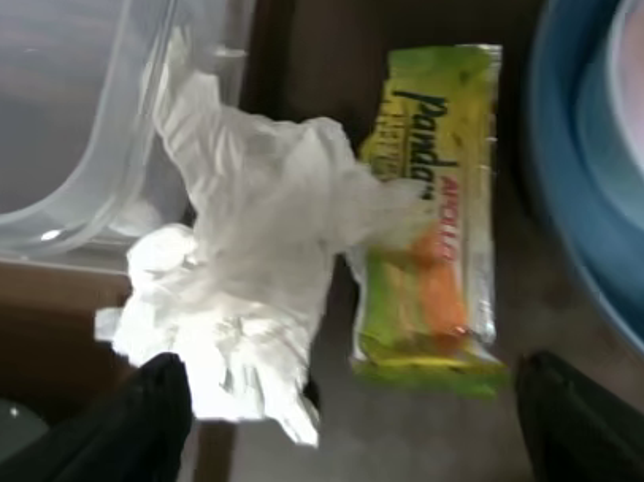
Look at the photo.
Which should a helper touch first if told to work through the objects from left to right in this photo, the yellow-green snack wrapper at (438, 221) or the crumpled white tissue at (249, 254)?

the crumpled white tissue

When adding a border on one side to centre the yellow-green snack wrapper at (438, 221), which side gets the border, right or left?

right

